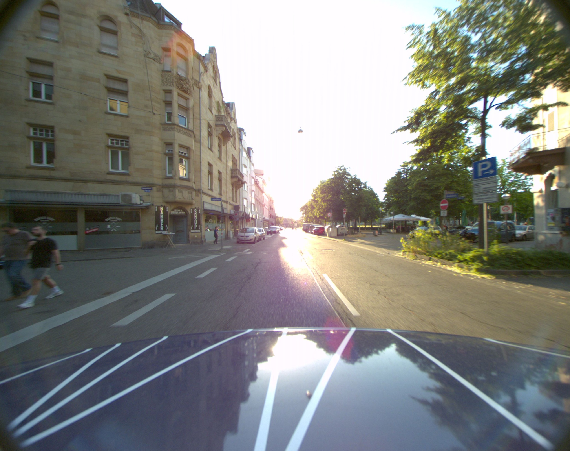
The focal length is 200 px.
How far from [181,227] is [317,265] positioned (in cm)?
1308

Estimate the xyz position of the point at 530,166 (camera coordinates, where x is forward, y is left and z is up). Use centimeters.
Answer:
(1085, -1327, 330)

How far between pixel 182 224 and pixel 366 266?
48.5ft

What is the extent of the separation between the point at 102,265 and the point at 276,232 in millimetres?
40497

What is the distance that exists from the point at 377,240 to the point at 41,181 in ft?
84.6

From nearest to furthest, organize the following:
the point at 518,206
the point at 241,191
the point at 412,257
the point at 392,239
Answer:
1. the point at 412,257
2. the point at 392,239
3. the point at 241,191
4. the point at 518,206

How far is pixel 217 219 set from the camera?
21040mm

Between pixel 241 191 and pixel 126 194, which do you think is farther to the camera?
pixel 241 191

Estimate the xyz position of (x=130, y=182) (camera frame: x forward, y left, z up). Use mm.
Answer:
(13459, 10467, 3005)

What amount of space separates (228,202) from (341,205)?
53.2ft

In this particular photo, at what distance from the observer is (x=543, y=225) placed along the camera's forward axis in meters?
10.7

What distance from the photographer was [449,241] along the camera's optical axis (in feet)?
28.8

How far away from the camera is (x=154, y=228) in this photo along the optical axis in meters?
14.0

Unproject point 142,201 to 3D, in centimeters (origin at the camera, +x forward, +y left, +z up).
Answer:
(1375, 986, 180)

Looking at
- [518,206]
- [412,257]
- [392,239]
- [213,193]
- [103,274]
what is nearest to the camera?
[103,274]

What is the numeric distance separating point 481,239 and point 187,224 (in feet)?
58.8

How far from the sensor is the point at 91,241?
12703 mm

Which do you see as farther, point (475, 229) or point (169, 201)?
point (169, 201)

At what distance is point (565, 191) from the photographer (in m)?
9.02

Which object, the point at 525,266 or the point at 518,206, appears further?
the point at 518,206

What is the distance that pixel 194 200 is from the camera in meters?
16.1

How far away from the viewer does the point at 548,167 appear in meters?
9.35

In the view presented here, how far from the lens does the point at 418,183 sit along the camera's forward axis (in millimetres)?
25670
